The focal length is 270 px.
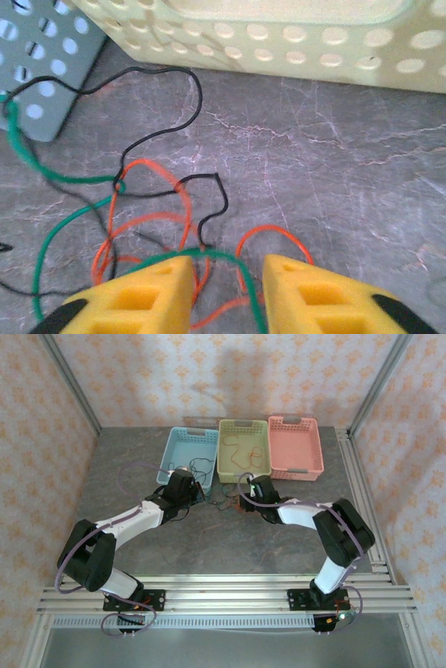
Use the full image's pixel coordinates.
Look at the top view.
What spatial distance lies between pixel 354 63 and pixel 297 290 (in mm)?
91

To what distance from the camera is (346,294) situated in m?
0.06

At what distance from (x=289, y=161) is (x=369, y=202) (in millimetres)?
39

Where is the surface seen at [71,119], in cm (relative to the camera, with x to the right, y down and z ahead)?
(-10.2, -3.0, 17.9)

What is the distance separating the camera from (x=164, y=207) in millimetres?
144

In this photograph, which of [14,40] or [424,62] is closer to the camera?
[424,62]

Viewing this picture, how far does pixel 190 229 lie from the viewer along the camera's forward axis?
13.6cm

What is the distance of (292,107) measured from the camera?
138mm

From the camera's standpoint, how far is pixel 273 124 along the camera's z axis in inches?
5.45

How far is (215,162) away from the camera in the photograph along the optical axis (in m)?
0.14

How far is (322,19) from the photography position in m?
0.09

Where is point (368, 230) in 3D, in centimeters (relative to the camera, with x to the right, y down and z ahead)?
(6.0, 2.8, 11.4)

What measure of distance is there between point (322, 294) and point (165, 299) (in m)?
0.04

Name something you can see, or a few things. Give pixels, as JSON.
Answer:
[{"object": "cables", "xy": [118, 185]}]

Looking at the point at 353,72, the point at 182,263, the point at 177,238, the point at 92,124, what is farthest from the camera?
the point at 92,124

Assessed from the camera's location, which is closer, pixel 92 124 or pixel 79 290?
pixel 79 290

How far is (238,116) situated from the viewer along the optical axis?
0.477ft
